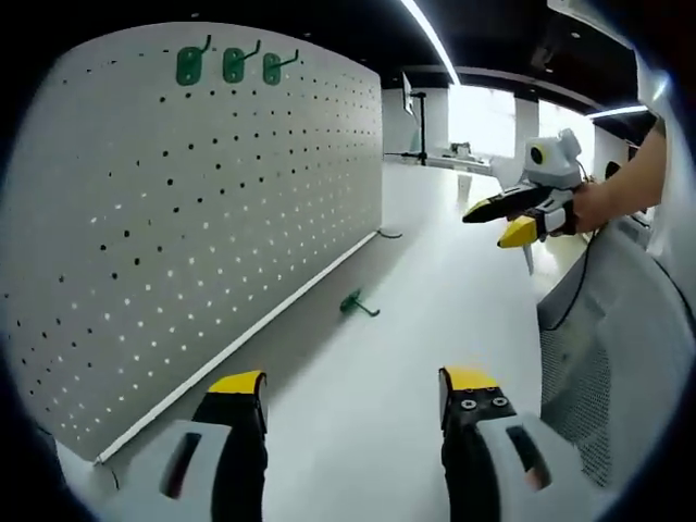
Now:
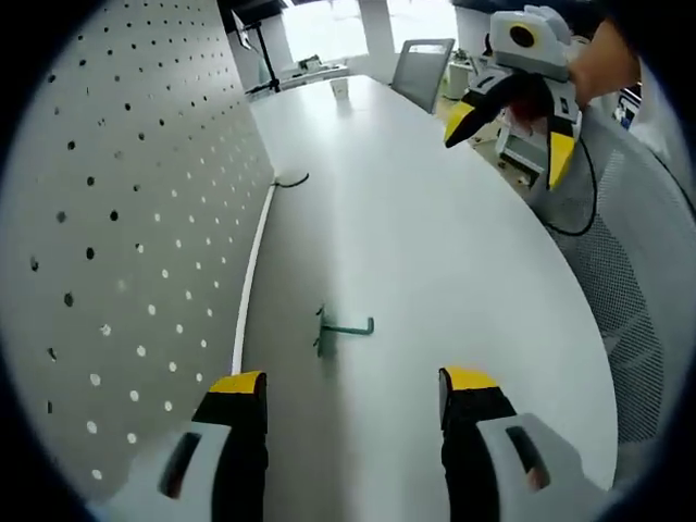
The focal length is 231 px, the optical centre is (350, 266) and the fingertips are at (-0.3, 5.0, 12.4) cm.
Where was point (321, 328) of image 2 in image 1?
[352, 300]
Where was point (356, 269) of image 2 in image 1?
[390, 288]
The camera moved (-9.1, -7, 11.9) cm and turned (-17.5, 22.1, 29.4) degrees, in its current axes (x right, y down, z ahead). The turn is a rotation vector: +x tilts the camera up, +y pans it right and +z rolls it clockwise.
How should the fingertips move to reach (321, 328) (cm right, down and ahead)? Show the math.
In image 1: (352, 300)
Lens distortion: small
Without the rotation = (352, 300) rotated by (17.5, -22.1, -29.4) degrees = (261, 249)
Shift in y = 249 − 328 = -79 px
Pixels from centre = 249 − 266 = -17 px
Depth = (focal length × move down − pixels from centre × move ahead) / shift = (231 × (-7) − (-17) × 11.9) / (-79) = (-1617 − (-202.3)) / (-79) = -1414.7 / (-79) = 17.9 cm
Right of the camera ≈ -2.3 cm
Down from the camera ≈ 5.0 cm
From the fingertips = (right, down, depth) − fingertips = (-2.3, 5.0, 17.9) − (-0.3, 5.0, 12.4) = (-2.0, 0.0, 5.5) cm
Between the fingers? no
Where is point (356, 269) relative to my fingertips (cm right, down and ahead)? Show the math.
In image 1: (390, 288)
Lens distortion: small
Without the rotation = (390, 288) rotated by (17.5, -22.1, -29.4) degrees = (290, 219)
Shift in x = 290 − 356 = -66 px
Pixels from centre = 290 − 350 = -60 px
Depth = (focal length × move right − pixels from centre × move ahead) / shift = (231 × (-9.1) − (-60) × 11.9) / (-66) = (-2102.1 − (-714)) / (-66) = -1388.1 / (-66) = 21.0 cm
Right of the camera = (x − centre x) × depth / focal length = (356 − 350) × 21.0 / 231 = 0.5 cm
Down from the camera = (y − centre y) × depth / focal length = (269 − 266) × 21.0 / 231 = 0.3 cm
From the fingertips = (right, down, depth) − fingertips = (0.5, 0.3, 21.0) − (-0.3, 5.0, 12.4) = (0.8, -4.7, 8.6) cm
Between the fingers? no
